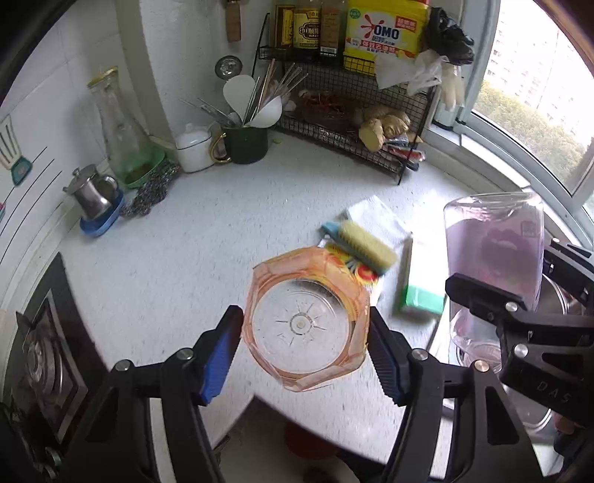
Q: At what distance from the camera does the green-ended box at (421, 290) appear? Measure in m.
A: 0.238 metres
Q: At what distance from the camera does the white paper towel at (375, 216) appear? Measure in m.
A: 0.320 metres
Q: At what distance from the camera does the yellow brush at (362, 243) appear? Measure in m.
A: 0.270 metres
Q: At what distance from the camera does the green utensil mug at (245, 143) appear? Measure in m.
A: 0.368 metres
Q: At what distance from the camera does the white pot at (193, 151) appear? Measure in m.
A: 0.352 metres
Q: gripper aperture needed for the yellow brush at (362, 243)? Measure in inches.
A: 1.5 inches
